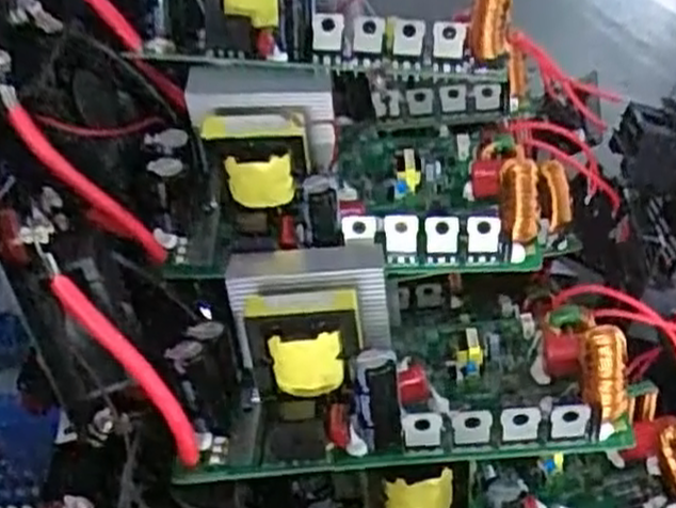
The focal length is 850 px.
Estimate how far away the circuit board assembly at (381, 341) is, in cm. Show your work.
Endpoints: (174, 473), (631, 441)
Physical size: about 20.2 cm
Apparent size = sqrt((631 - 174)^2 + (473 - 441)^2) = 458 px
Distance = focal length * physical size / apparent size = 850 * 20.2 / 458 = 37.5 cm
